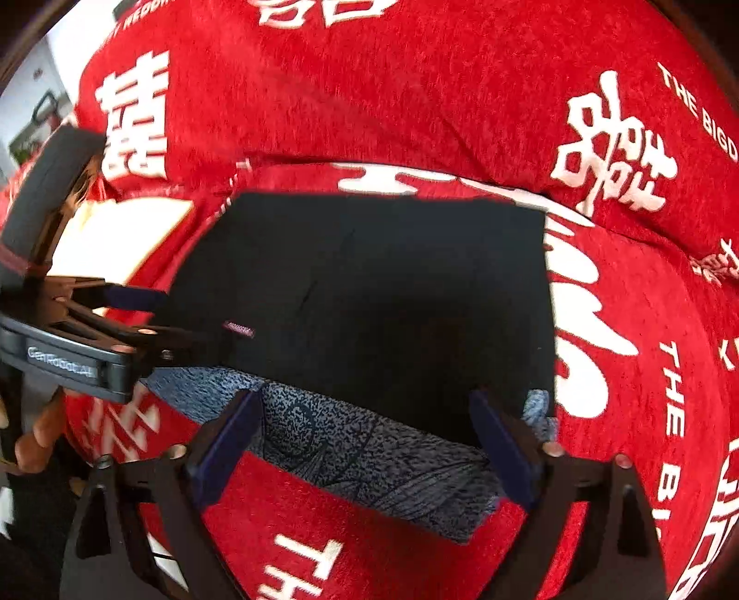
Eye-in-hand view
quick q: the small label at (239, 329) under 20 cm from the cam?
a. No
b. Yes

b.

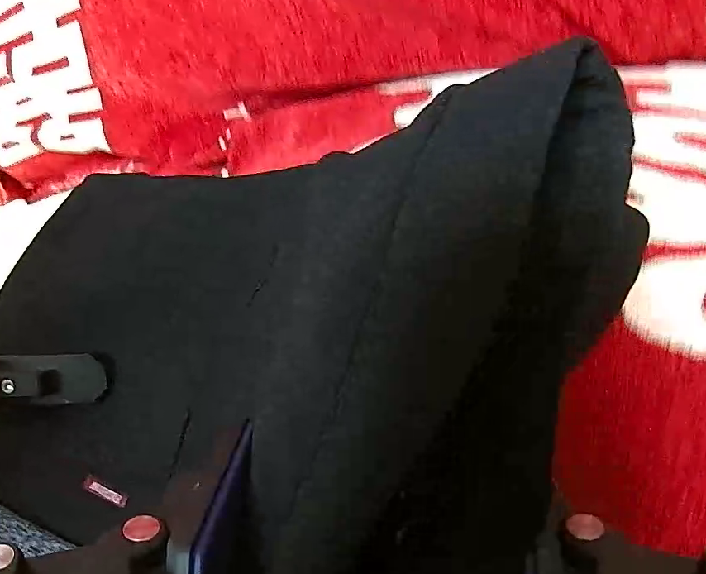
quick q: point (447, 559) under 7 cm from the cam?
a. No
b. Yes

a.

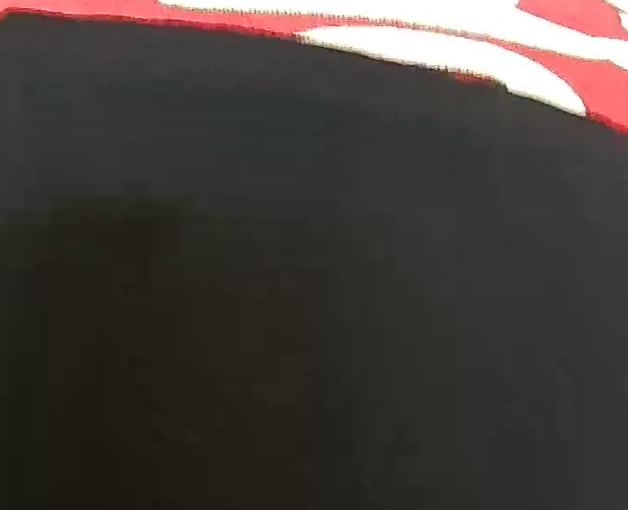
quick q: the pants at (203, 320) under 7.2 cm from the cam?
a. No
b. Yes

a.

